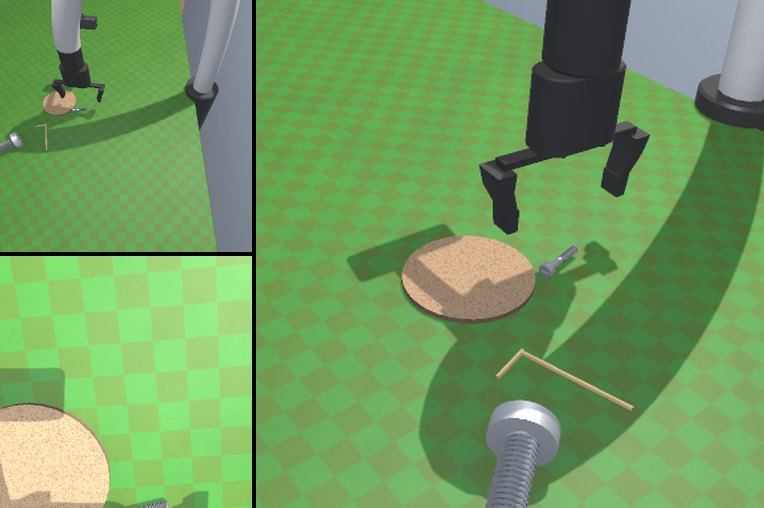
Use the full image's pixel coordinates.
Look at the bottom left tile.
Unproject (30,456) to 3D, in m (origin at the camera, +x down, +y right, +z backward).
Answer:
(0.045, -0.057, -0.189)

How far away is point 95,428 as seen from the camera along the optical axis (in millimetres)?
185

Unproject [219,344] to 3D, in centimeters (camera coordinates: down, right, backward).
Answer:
(-2.1, 5.2, -16.6)

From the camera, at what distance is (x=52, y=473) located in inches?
7.47

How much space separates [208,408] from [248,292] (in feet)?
0.223

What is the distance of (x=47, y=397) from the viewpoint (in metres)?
0.183

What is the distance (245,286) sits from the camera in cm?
15.7

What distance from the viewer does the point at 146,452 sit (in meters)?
0.185

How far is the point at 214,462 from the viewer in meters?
0.182

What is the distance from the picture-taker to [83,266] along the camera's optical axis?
16.4 centimetres

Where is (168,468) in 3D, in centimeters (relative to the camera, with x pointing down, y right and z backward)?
(5.4, 2.7, -18.6)

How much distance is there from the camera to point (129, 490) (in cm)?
19.2

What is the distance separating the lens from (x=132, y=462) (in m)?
0.187
